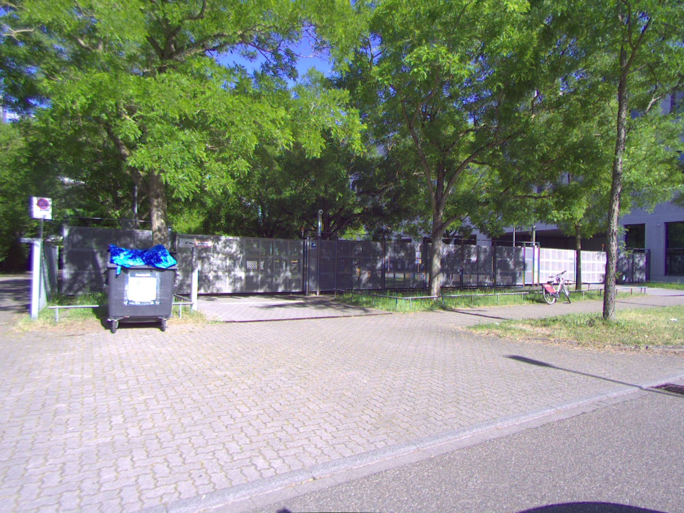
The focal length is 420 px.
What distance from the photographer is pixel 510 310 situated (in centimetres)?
1235

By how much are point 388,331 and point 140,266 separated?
4.98 m

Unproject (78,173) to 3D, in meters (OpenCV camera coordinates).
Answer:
(-10.91, -3.30, 17.33)

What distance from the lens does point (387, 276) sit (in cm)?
1928

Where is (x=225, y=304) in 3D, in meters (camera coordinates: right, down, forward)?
(-3.39, 1.35, 12.17)

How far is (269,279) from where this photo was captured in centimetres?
1653

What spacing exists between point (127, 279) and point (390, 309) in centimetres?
695

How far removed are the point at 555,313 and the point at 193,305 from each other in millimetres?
9532

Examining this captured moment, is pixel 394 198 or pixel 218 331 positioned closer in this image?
pixel 218 331

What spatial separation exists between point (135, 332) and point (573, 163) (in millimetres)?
12078

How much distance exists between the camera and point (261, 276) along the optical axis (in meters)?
16.3

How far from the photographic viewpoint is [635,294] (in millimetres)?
17959

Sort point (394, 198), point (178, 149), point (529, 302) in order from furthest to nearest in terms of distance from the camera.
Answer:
point (394, 198), point (529, 302), point (178, 149)

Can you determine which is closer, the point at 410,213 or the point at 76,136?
the point at 76,136

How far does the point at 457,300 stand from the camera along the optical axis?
13553mm

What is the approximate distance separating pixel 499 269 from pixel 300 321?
16.7 metres

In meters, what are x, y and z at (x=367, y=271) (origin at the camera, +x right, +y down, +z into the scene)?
(1.15, 0.65, 18.78)

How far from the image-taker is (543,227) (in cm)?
4096

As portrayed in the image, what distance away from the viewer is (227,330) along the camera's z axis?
26.9 feet

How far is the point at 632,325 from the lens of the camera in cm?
902

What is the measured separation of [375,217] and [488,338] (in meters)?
16.6

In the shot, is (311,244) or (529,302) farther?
(311,244)

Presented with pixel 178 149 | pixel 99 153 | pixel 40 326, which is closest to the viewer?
pixel 178 149
